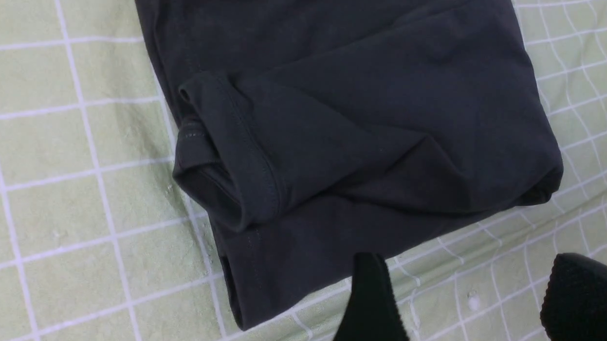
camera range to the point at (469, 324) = 36.7 cm
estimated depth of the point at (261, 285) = 26.3 cm
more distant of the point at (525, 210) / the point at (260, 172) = the point at (525, 210)
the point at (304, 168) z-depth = 24.8 cm
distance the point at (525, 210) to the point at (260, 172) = 30.2 cm
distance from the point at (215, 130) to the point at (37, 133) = 10.1 cm
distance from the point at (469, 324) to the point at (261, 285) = 20.3 cm
